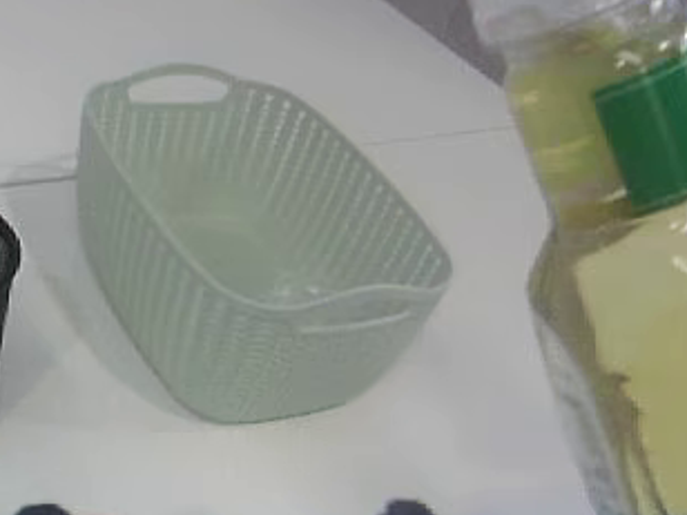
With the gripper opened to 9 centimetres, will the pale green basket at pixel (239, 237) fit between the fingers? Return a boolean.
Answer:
false
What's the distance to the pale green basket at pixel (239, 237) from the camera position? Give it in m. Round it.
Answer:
~0.69 metres
